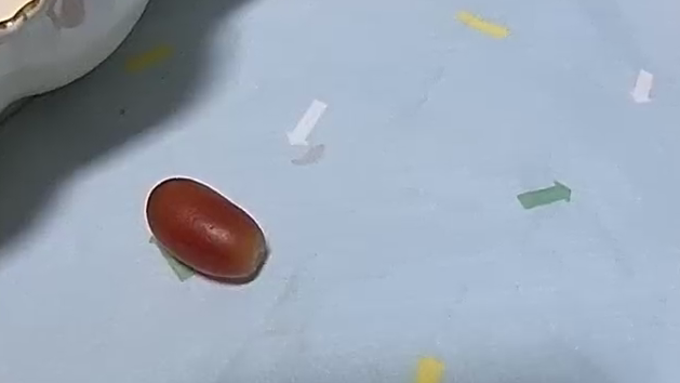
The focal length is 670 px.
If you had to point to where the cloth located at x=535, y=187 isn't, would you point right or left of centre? left
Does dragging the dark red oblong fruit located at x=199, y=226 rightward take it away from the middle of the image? no
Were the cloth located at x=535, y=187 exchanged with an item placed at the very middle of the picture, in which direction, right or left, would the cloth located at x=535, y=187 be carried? left
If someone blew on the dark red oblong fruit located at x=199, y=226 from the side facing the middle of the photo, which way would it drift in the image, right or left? left
